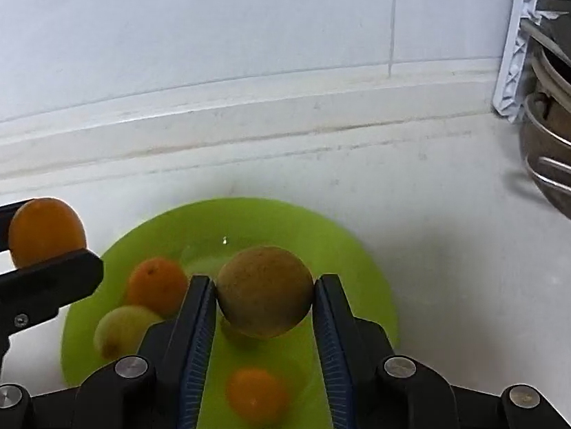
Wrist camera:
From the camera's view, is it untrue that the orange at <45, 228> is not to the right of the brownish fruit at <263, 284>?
no

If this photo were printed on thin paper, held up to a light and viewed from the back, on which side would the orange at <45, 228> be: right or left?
right

